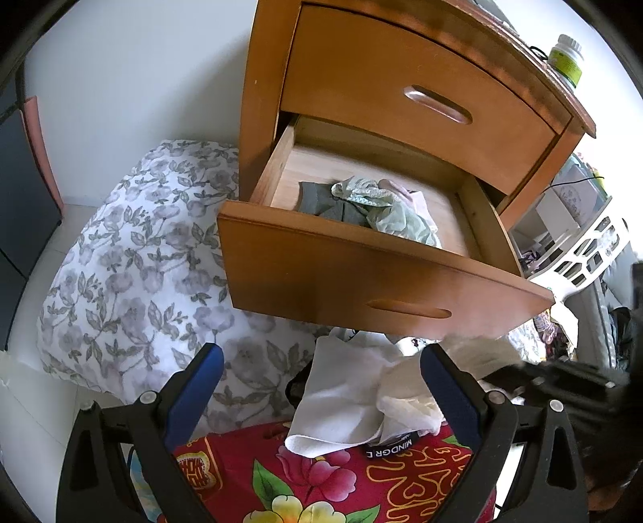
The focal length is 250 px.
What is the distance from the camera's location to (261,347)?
36.4 cm

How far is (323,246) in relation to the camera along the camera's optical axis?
6.56 inches

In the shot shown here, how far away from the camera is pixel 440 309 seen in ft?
0.77

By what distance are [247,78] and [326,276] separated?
24.4 centimetres

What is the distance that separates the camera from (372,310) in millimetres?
242

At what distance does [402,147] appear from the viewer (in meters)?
0.38

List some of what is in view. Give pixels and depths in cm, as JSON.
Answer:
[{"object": "white cloth", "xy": [341, 398], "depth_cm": 21.7}]

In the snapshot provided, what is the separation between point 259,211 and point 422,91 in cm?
24.0

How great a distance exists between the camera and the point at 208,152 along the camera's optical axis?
1.918 ft

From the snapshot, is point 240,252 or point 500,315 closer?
point 240,252

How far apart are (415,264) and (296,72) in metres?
0.24

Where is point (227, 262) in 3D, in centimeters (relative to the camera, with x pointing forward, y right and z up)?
(19.2, -7.7, 1.1)

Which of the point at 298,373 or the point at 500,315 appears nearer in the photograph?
the point at 500,315

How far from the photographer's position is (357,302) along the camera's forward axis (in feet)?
0.75

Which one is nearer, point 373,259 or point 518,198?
point 373,259

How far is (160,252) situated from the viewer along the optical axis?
1.316 ft

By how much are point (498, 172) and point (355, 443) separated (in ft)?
1.28

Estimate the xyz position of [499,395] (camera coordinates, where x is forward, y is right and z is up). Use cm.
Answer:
(6.3, 6.4, -4.2)
